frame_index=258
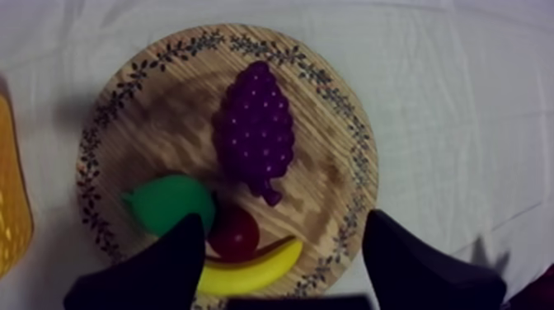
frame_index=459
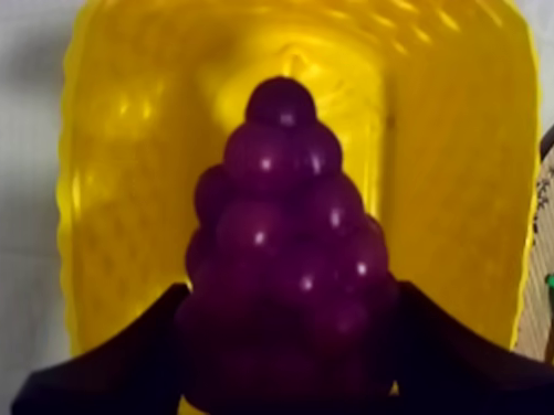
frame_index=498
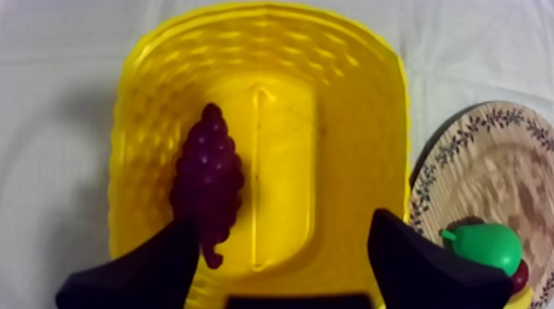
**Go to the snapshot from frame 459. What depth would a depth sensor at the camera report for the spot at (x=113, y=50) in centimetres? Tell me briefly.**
16.6 cm from the camera.

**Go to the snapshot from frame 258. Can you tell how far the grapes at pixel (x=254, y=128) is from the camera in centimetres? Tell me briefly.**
Somewhere near 28.1 cm.

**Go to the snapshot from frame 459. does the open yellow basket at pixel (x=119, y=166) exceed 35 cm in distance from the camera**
no

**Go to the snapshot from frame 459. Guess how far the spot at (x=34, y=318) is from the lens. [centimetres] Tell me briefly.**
27.3 cm from the camera.

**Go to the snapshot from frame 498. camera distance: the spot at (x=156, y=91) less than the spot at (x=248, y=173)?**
yes

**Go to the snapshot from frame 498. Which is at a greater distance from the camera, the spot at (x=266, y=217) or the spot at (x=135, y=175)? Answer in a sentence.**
The spot at (x=266, y=217) sits farther back.

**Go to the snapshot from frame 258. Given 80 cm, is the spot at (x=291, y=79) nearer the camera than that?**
yes

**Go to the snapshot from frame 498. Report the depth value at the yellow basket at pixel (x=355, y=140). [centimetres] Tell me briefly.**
26.2 cm or so.

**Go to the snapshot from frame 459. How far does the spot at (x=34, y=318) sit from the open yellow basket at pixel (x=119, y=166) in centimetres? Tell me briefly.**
Just about 17.3 cm.

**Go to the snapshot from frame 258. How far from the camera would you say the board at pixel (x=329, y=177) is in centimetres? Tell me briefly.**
34.7 cm.

